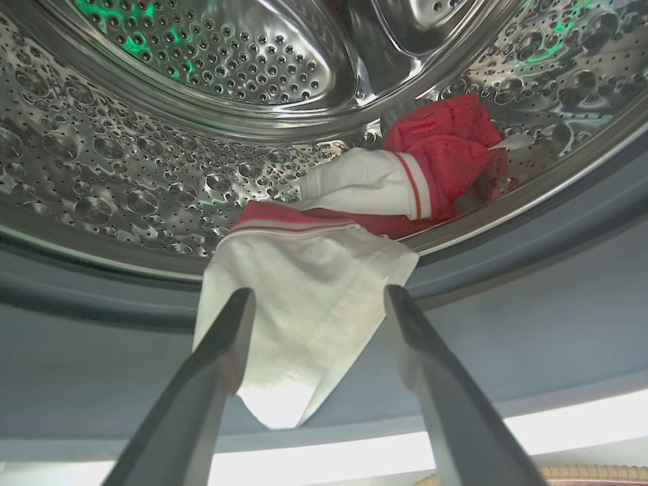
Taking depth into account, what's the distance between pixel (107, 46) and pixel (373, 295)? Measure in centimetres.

38 centimetres

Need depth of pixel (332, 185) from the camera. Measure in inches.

11 inches

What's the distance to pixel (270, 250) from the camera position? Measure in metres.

0.17 metres

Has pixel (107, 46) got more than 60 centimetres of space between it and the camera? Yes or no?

no

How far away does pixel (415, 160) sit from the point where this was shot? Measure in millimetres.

256 millimetres

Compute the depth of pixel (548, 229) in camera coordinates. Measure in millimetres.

148 millimetres

